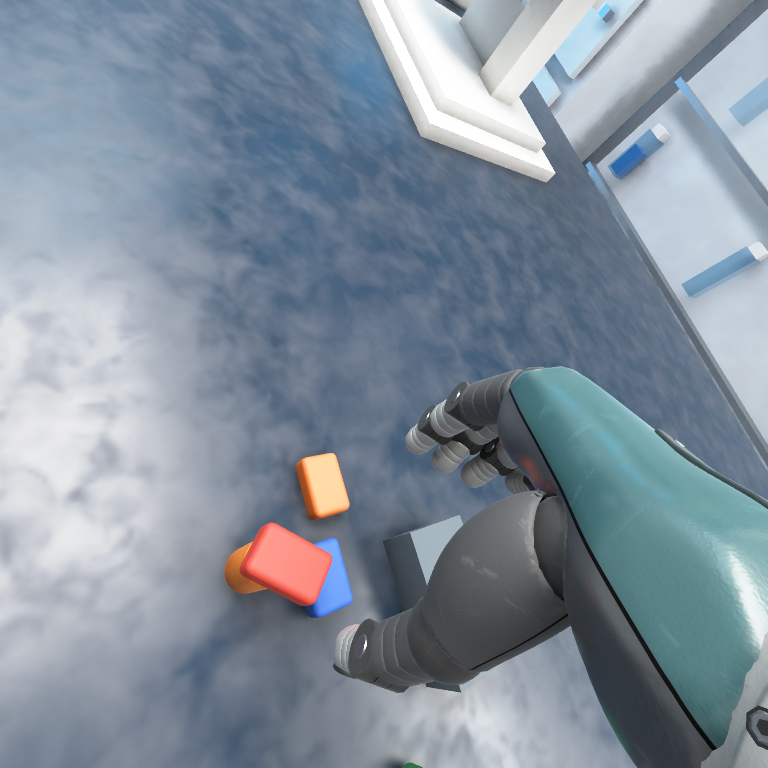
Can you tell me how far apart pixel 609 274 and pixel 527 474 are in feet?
3.376

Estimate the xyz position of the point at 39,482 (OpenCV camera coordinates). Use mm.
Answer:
(-227, 65, 283)

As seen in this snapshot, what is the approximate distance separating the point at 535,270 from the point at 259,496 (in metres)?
0.659

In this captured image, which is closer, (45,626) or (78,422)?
(45,626)

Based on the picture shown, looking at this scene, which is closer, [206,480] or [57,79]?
[206,480]

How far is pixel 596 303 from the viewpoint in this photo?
2.871ft

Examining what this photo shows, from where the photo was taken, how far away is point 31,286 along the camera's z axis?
1.089 ft

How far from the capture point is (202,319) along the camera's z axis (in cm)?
39.6

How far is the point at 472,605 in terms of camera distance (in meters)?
0.096

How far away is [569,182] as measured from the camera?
1.118 m

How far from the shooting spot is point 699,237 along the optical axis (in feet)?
6.479

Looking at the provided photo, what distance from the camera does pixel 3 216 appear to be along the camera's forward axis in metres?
0.344

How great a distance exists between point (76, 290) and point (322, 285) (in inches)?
9.21

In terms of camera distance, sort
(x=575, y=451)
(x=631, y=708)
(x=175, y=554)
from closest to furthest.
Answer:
(x=631, y=708), (x=575, y=451), (x=175, y=554)

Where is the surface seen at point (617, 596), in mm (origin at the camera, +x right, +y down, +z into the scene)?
(37, 34, 69)

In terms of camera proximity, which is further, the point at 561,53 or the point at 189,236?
the point at 561,53

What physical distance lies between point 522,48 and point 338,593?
3.352 feet

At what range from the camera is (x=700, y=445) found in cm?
84.1

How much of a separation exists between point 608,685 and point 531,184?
1.074 metres

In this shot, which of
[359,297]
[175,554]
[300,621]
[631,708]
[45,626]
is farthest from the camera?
[359,297]

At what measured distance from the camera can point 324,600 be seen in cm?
32.4

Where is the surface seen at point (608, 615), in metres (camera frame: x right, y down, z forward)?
(0.036, 0.037, 0.068)

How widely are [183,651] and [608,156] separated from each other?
2.756 metres
